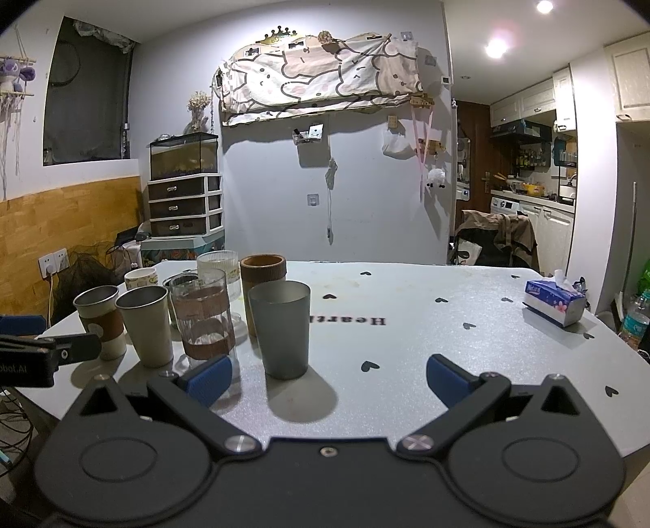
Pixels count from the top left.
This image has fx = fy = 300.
From where the picture was taken, the point at <189, 205> is about 122.5 centimeters away.
In camera coordinates, the grey cup at <280, 329> has a depth of 33.8 centimeters.
As for the point at <353, 375> and the point at <313, 339>, the farther away is the point at <313, 339>.
